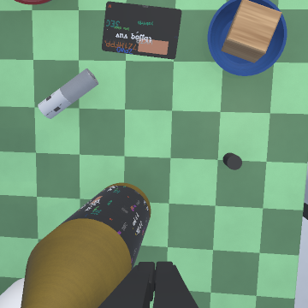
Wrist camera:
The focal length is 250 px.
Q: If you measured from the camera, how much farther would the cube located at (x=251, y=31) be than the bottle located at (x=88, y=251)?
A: about 2.9 inches
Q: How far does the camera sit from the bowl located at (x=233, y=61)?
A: about 10.8 inches
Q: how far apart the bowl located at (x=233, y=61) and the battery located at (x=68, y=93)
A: about 7.3 inches
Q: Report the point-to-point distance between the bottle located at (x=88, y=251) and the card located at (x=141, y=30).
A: about 9.4 inches
